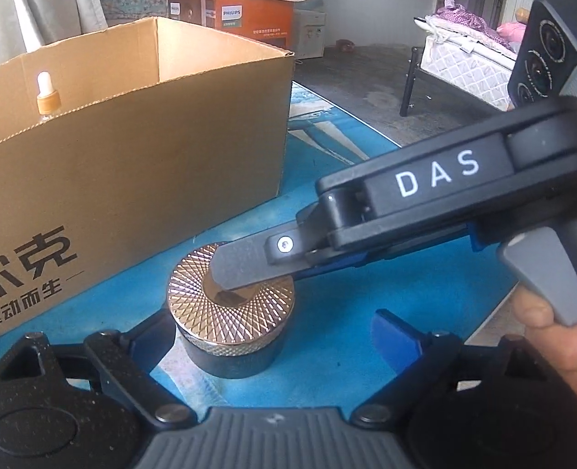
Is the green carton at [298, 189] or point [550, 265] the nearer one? not in view
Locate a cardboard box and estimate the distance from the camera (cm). [88, 178], 14 centimetres
